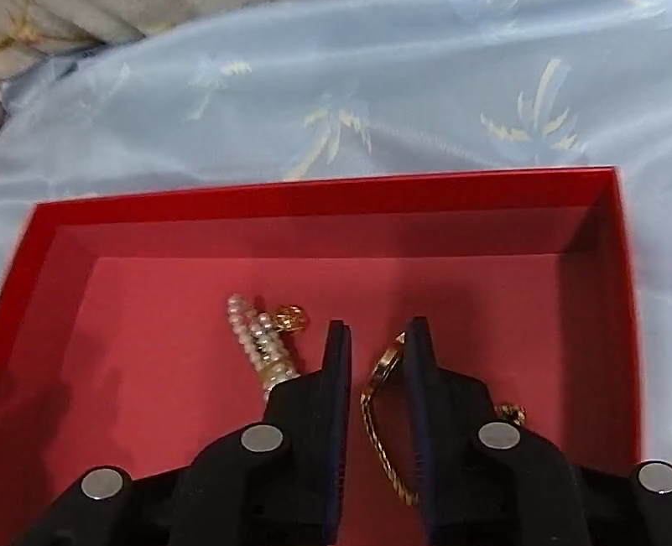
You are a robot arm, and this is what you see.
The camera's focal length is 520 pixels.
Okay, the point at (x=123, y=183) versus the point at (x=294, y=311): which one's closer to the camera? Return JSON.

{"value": "point at (x=294, y=311)"}

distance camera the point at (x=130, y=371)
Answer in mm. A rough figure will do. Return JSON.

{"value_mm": 215}

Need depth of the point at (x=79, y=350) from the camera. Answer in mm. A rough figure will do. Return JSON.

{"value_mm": 230}

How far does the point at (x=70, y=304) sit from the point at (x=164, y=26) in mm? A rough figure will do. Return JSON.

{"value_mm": 194}

